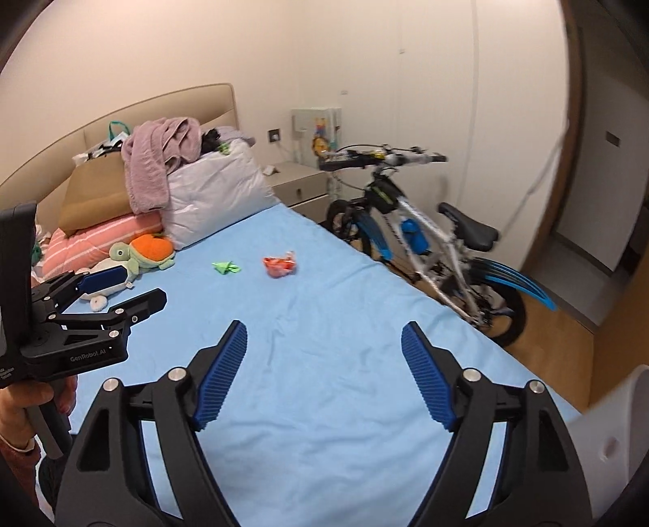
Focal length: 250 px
> Estimate the camera's range to the surface at [362, 327].
A) 208.8 cm
B) 56.3 cm
C) 108.4 cm
B
> Report the depth value at the surface at [444, 282].
A) 48.2 cm
B) 96.8 cm
B
> Who's closer to the camera, the surface at [491, 213] or the surface at [418, 172]?
A) the surface at [418, 172]
B) the surface at [491, 213]
B
> If I'm looking through this camera, how far away is the surface at [506, 208]?
A) 40.4 cm
B) 83.7 cm
C) 120.4 cm
D) 58.1 cm
B
> Estimate how far from the lens the surface at [323, 254] is.
A) 79.7 cm
B) 140.8 cm
A
> I'd like the distance from the camera to the surface at [434, 386].
A) 8.0 cm
B) 5.0 cm
A
